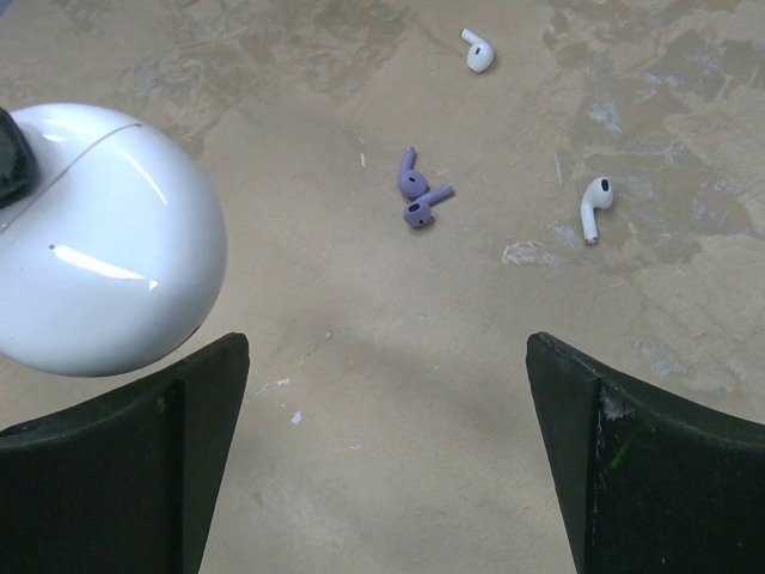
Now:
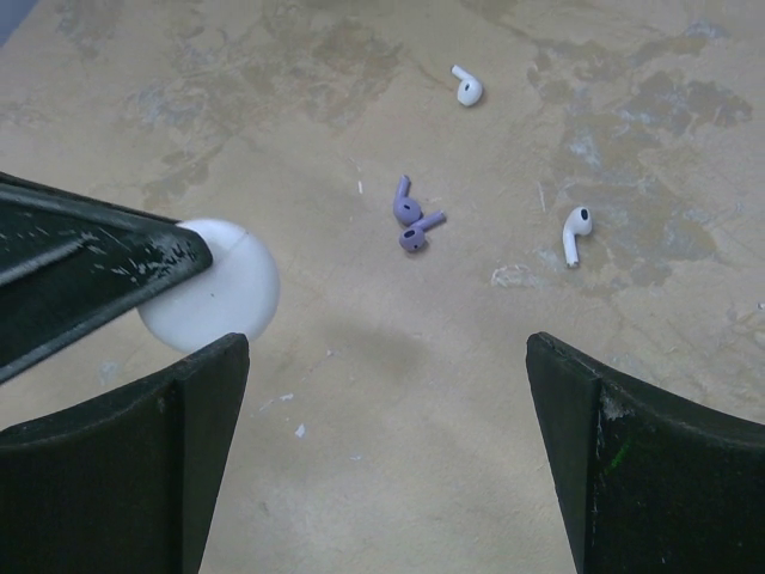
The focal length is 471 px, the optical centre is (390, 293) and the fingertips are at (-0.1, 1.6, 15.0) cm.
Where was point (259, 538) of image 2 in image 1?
[253, 531]
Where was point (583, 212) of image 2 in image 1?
[603, 183]
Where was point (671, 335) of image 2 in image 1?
[700, 317]
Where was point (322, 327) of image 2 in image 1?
[320, 308]
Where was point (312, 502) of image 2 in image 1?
[308, 494]
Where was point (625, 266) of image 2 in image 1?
[650, 241]
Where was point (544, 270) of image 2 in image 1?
[560, 247]
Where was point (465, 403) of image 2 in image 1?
[473, 390]
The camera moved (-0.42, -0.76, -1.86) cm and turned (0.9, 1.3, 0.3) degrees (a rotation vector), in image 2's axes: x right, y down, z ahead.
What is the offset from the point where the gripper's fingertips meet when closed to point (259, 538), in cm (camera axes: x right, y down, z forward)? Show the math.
Same point in image 1: (253, 531)
Lens distortion: small
With the camera's turn undone = (253, 531) rotated by (-0.9, -1.3, -0.3) degrees = (241, 543)
Shift in x = 241 − 259 = -18 px
Pixels from centre = 241 − 390 = -149 px
Depth = (focal length × move right − pixels from centre × move ahead) / shift = (471 × (-0.42) − (-149) × (-1.86)) / (-18) = (-197.82 − 277.14) / (-18) = -474.96 / (-18) = 26.4 cm
Right of the camera ≈ -7.4 cm
Down from the camera ≈ 13.9 cm
Offset = (right, down, depth) − fingertips = (-7.4, 13.9, 26.4) − (-0.1, 1.6, 15.0) = (-7.3, 12.3, 11.4) cm
Between the fingers? no
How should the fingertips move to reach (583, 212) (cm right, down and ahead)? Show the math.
Same point in image 1: (603, 183)
Lens distortion: small
With the camera's turn undone = (603, 183) rotated by (-0.9, -1.3, -0.3) degrees = (589, 191)
Shift in y = 191 − 212 = -21 px
Pixels from centre = 191 − 293 = -102 px
Depth = (focal length × move down − pixels from centre × move ahead) / shift = (471 × (-0.76) − (-102) × (-1.86)) / (-21) = (-357.96 − 189.72) / (-21) = -547.68 / (-21) = 26.1 cm
Right of the camera = (x − centre x) × depth / focal length = (583 − 390) × 26.1 / 471 = 10.7 cm
Down from the camera = (y − centre y) × depth / focal length = (212 − 293) × 26.1 / 471 = -4.5 cm
Offset = (right, down, depth) − fingertips = (10.7, -4.5, 26.1) − (-0.1, 1.6, 15.0) = (10.8, -6.1, 11.1) cm
Between the fingers? no
